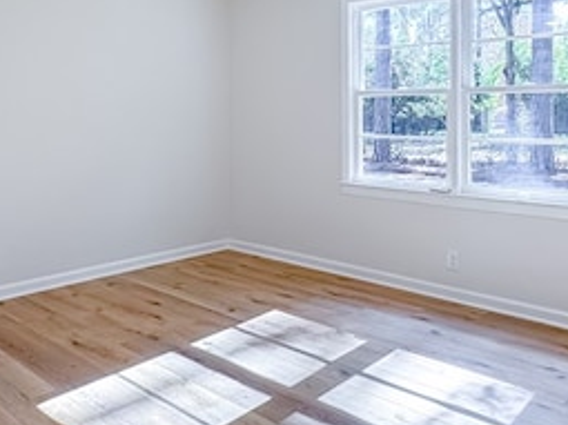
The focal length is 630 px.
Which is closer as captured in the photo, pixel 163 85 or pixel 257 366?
pixel 257 366

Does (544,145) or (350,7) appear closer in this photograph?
(544,145)

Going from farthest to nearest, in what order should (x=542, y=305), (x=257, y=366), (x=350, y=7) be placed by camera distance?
(x=350, y=7)
(x=542, y=305)
(x=257, y=366)

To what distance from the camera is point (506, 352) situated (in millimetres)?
3497

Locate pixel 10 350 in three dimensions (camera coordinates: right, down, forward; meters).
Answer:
(-1.48, 0.71, 3.55)

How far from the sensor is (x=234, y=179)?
5.82 metres

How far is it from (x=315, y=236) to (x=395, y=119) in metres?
1.19

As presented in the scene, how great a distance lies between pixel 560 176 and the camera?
3.84 meters

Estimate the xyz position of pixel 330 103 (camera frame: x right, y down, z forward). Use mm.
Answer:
(372, -889, 4918)

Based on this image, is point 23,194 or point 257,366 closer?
point 257,366

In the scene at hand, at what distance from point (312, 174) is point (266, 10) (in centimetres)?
150

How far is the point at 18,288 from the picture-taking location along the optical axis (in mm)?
4499

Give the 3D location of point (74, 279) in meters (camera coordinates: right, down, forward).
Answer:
(-1.55, 0.46, 4.80)

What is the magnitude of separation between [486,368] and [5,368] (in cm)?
241

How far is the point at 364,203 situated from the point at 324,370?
70.4 inches

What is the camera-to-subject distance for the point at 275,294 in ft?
14.8

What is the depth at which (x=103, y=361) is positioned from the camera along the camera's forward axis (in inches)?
134

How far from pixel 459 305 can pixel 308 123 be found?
1.84 meters

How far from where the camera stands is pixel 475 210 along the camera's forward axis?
13.7 feet

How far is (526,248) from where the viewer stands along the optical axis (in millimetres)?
3968

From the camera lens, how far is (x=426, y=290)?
14.8ft

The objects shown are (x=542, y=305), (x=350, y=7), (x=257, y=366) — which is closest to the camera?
(x=257, y=366)

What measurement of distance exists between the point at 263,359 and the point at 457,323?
1.25 metres
